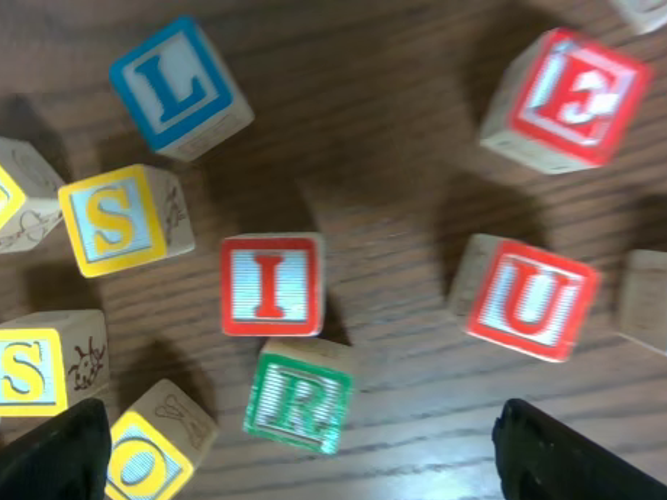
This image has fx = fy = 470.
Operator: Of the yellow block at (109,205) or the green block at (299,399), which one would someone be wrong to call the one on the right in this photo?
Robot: the yellow block
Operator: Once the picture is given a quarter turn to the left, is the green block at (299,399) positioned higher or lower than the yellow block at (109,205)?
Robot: higher
